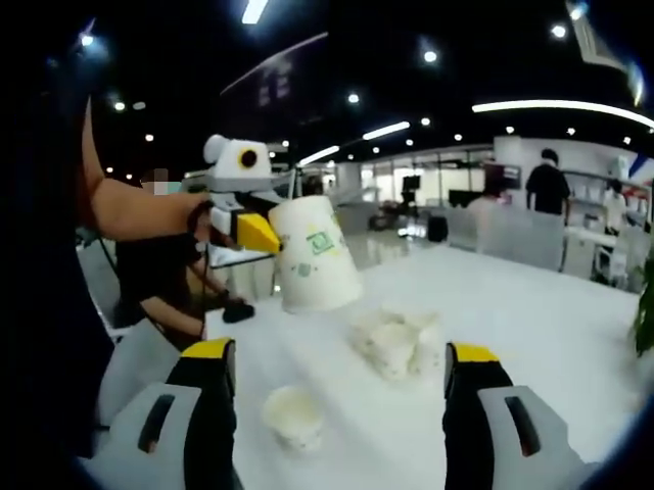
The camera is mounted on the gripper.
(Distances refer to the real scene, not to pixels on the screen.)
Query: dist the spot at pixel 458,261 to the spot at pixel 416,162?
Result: It comes to 4.955 metres.
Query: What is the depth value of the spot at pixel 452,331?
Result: 0.424 metres or so.
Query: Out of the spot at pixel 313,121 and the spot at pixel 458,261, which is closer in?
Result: The closer one is the spot at pixel 313,121.
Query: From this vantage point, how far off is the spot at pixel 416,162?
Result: 5.034 metres from the camera.
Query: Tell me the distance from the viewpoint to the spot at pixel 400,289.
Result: About 0.676 metres from the camera.
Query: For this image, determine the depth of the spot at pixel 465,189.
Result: It's roughly 4.514 metres from the lens.
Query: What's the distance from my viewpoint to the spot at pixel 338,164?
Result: Maybe 5.420 metres.
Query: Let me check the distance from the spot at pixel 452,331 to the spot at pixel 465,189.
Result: roughly 5.259 metres
